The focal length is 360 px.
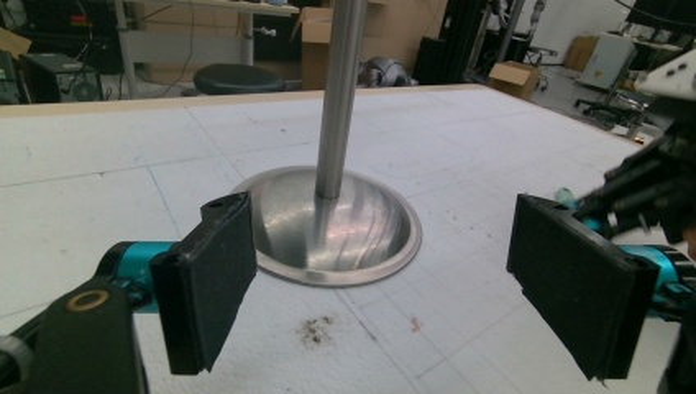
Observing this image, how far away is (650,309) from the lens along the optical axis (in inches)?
2.69

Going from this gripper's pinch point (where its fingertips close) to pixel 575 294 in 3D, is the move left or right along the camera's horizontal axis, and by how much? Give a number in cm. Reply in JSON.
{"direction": "right", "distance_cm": 3.9}

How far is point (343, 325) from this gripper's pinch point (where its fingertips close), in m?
0.10

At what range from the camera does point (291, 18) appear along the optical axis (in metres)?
2.54

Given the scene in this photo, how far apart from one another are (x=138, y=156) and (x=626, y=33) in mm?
4268

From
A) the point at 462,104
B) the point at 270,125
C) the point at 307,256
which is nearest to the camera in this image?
the point at 307,256

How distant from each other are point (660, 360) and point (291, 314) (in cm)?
21.3

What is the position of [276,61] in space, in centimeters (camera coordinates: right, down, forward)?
(-53.8, -101.8, 267.2)

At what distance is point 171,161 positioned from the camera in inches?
12.22

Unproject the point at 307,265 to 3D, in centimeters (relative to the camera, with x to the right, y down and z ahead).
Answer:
(-2.5, 4.2, 22.2)

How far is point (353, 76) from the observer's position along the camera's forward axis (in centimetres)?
21.9

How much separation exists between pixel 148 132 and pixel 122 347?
356mm

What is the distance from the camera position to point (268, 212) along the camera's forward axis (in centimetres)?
25.0

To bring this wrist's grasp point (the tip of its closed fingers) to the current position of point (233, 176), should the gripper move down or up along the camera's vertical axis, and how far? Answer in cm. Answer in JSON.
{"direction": "up", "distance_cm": 2.5}

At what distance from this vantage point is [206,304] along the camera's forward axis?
7.0 centimetres

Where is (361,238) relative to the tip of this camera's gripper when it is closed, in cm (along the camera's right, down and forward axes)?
(0.0, 2.1, 13.3)

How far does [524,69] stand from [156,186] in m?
3.07

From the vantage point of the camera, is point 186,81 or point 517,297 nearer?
point 517,297

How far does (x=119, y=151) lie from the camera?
0.31 meters

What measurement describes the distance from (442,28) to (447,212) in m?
3.56

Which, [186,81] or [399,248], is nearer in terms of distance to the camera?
[399,248]

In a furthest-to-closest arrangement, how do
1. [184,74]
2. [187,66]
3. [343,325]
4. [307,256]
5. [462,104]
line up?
[184,74] > [187,66] > [462,104] > [307,256] > [343,325]

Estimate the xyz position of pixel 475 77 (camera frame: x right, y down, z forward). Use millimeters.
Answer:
(1248, -1171, 3494)

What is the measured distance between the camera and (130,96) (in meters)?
1.80

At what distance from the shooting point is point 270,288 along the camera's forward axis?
0.21 m

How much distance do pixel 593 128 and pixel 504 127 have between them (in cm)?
19.9
